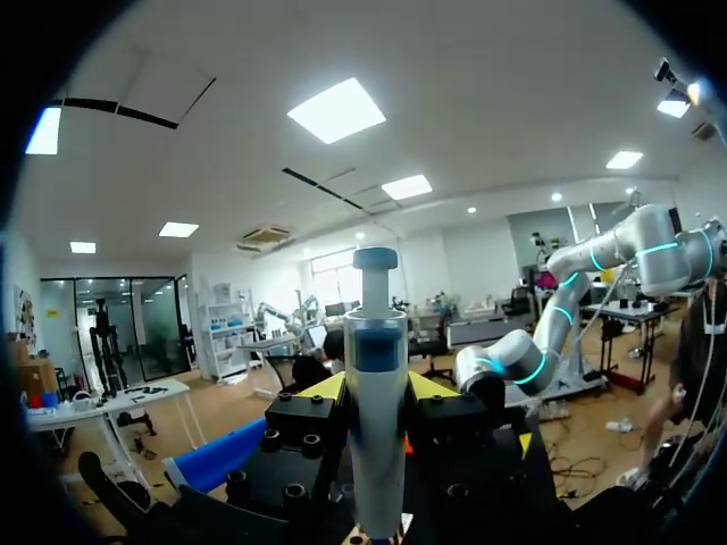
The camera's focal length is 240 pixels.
What depth would a depth sensor at the camera report for the pipette at (374, 340)? Answer in m.

around 0.08 metres

Out of the spot at pixel (386, 192) and the spot at pixel (222, 143), which is closer in?

the spot at pixel (222, 143)

i need the depth for the spot at pixel (308, 276)
Answer in m.

around 6.55 metres

What's the as-the-crow-flies distance from the spot at pixel (406, 168) to the pipette at (374, 340)? Answer in m.

around 2.95 metres

I'd like the distance from the camera to the spot at pixel (406, 168). Answer in m.

around 2.64 metres

Which sits in front relative to the camera, the spot at pixel (342, 281) or the spot at pixel (448, 268)?

the spot at pixel (448, 268)

Would you say the spot at pixel (534, 452) sits under 0.2 metres away from the camera?

no

